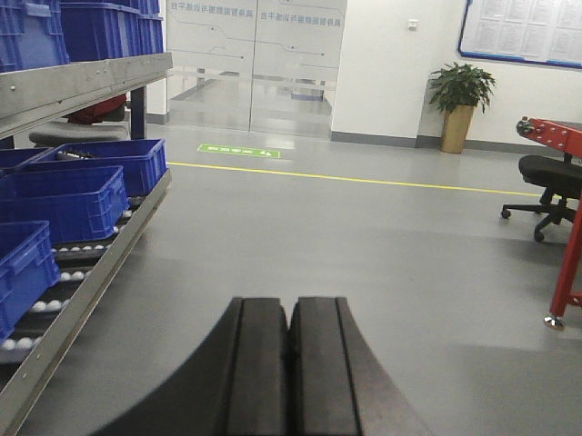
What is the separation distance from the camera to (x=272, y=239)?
236.6cm

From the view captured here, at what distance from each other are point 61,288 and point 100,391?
0.355 meters

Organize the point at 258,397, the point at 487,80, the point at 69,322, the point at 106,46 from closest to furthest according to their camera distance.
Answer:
the point at 258,397 → the point at 69,322 → the point at 106,46 → the point at 487,80

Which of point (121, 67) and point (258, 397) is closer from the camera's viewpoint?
point (258, 397)

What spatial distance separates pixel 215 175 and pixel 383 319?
192.5cm

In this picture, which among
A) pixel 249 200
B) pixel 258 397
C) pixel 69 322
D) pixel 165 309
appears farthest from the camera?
pixel 249 200

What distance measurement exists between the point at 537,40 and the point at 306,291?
441.2 centimetres

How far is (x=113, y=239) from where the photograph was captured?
1412 mm

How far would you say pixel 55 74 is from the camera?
0.867 meters

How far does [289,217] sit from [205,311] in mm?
1084

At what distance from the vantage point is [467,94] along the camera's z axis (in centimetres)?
457.7

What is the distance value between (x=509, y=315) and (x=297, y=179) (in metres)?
1.885

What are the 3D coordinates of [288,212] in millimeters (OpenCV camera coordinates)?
(39, 84, 2764)

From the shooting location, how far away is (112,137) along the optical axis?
223.9 cm

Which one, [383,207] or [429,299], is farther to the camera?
[383,207]

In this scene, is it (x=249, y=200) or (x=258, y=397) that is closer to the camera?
(x=258, y=397)

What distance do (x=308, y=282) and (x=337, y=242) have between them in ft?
1.588

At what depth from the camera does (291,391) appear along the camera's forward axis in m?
0.085

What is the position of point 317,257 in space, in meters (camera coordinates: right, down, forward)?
(0.177, 0.295, 2.217)

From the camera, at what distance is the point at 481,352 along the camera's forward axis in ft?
5.316

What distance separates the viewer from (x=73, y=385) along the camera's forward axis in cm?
130.7

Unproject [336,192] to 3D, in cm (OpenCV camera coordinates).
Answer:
(39.5, -4.7, 321.7)

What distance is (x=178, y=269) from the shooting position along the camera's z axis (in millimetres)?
1983
